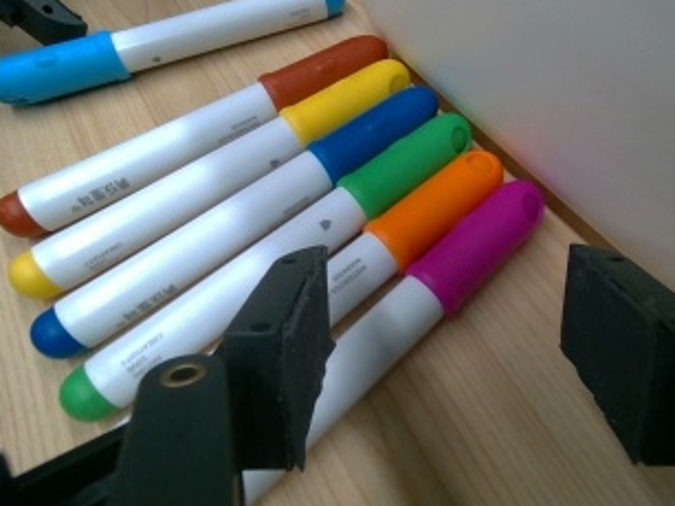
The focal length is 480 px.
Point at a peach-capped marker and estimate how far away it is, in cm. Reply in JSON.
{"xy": [78, 190], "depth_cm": 14.5}
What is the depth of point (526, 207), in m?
0.14
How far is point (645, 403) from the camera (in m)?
0.07
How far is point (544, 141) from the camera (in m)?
0.13
